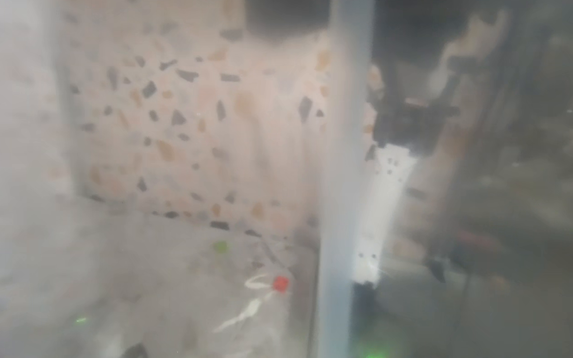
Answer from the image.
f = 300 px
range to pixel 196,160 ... 0.58 meters
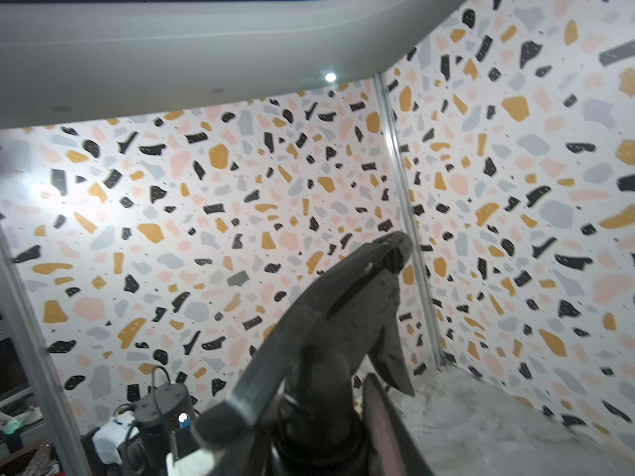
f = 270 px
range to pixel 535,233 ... 0.58 meters
